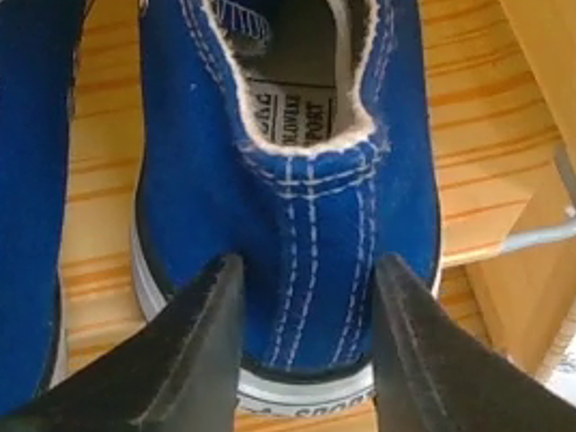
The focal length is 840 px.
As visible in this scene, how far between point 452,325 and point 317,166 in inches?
1.24

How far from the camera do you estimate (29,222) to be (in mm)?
156

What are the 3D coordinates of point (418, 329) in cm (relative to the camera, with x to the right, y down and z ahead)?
(1.6, 1.4, 10.6)

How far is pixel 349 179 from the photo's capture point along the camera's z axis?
126 millimetres

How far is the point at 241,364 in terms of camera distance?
13.5 centimetres

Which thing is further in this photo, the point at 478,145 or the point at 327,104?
the point at 478,145

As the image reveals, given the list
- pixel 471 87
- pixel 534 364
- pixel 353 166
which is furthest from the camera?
pixel 534 364

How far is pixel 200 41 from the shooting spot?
14.8 cm

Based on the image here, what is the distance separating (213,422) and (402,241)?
1.99 inches

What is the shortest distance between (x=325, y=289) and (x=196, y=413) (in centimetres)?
4.9

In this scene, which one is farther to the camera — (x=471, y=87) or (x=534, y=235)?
(x=471, y=87)

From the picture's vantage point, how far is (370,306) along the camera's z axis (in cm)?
13.0

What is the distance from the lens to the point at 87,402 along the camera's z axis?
0.084 meters

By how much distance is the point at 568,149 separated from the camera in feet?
0.699

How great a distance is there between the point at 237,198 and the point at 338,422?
20.3 centimetres

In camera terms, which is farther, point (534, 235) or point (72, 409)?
point (534, 235)

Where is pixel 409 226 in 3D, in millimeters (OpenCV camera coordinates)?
(21, 2, 141)

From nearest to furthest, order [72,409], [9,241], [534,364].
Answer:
[72,409] < [9,241] < [534,364]

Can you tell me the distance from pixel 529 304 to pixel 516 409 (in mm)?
203

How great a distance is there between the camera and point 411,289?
4.84 inches

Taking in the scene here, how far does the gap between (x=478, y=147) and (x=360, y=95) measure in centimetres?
8.3

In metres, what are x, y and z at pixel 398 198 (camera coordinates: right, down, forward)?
(0.018, -0.003, 0.138)

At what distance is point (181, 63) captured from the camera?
5.99 inches
